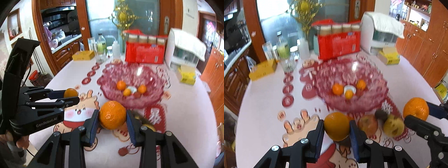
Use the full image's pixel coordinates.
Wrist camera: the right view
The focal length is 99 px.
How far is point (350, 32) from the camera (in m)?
0.47
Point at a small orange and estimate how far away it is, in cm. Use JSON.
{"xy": [336, 126], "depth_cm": 10.4}
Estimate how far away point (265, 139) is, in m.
0.27
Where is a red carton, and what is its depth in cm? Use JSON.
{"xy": [339, 45], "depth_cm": 49.1}
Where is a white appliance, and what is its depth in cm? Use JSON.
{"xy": [380, 32], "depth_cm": 45.9}
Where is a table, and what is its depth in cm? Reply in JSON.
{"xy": [260, 121], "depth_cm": 30.9}
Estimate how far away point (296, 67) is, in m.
0.51
